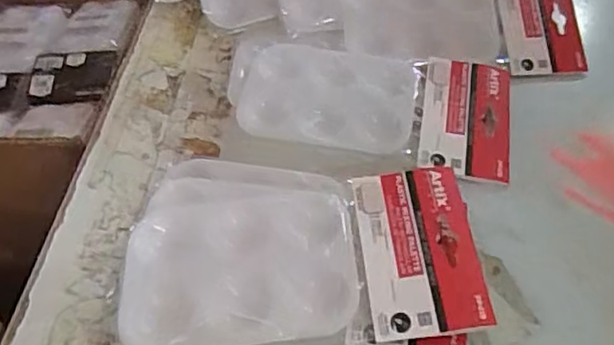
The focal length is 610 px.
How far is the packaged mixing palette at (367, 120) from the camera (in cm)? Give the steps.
Opposite edges: (227, 89), (509, 127)
Physical span ~ 20.8 cm
Span in pixels = sqrt((509 - 227)**2 + (127 - 89)**2) = 285 px
Depth = focal length * physical span / span in pixels = 610 * 20.8 / 285 = 44.5 cm
